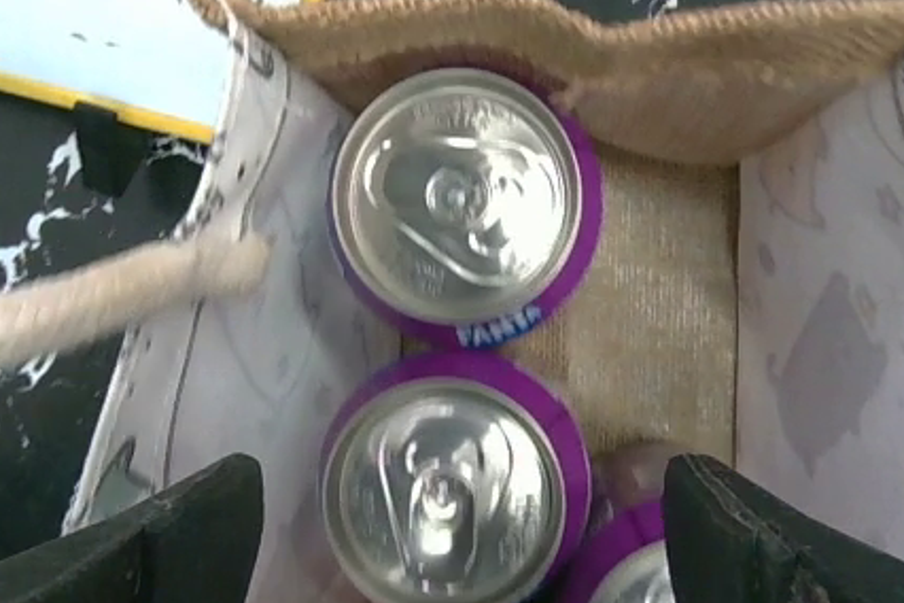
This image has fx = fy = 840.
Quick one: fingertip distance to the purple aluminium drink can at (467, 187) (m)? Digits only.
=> 0.063
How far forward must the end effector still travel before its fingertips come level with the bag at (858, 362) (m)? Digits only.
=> 0.044
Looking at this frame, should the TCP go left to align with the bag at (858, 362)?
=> No.
